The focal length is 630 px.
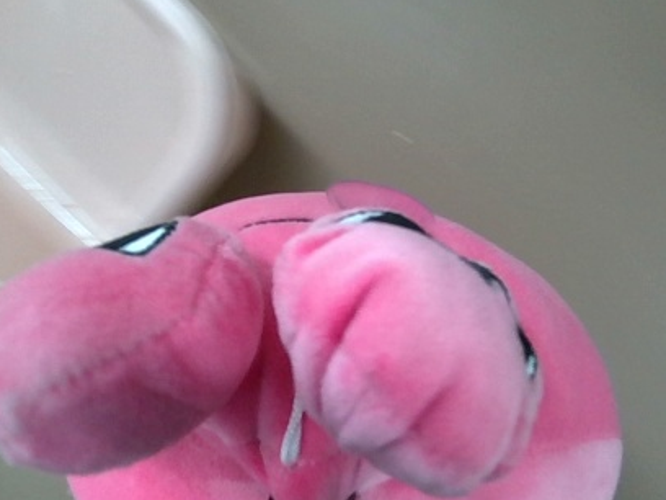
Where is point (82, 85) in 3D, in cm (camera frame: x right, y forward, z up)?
(-18.2, 47.7, 11.9)

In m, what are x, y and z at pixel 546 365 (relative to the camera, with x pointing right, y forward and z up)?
(0.062, 0.179, -0.033)

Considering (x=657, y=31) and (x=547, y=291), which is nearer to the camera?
(x=547, y=291)

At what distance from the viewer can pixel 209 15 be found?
45.5 centimetres

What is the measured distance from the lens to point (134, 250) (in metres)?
0.14

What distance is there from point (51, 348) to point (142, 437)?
25 mm

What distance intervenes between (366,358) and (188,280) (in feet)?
0.14

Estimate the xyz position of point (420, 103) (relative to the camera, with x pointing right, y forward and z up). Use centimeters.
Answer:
(6.0, 43.8, 9.9)

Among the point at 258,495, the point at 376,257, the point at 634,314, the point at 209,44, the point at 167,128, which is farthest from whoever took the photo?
the point at 167,128

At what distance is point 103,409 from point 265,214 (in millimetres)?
88

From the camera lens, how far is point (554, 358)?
0.18 m

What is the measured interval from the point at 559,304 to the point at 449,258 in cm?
10.5

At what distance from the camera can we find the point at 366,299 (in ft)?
0.40

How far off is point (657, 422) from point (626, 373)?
0.04 metres

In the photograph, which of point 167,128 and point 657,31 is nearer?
point 657,31

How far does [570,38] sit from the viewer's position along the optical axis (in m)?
0.41

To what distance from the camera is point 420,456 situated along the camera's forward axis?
0.378 ft

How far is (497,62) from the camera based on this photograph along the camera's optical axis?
425 mm

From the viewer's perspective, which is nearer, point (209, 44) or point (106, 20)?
point (209, 44)

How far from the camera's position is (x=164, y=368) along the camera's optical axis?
0.12 metres

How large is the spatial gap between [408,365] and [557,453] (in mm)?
83

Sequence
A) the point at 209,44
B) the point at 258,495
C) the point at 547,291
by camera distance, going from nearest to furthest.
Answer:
the point at 258,495 < the point at 547,291 < the point at 209,44

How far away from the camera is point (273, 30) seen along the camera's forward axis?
449 mm
